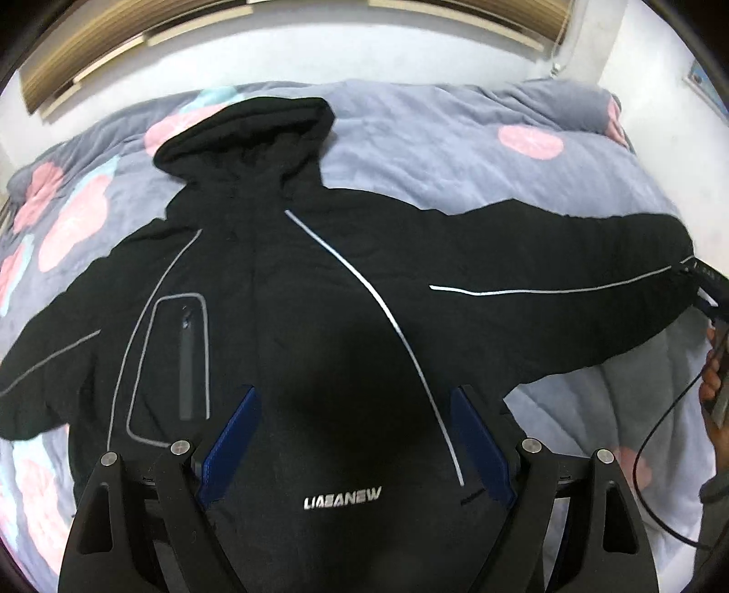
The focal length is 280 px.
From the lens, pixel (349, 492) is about 8 inches away.
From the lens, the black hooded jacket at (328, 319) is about 10 inches away.
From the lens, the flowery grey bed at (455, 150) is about 15 inches away.
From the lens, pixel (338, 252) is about 11 inches away.
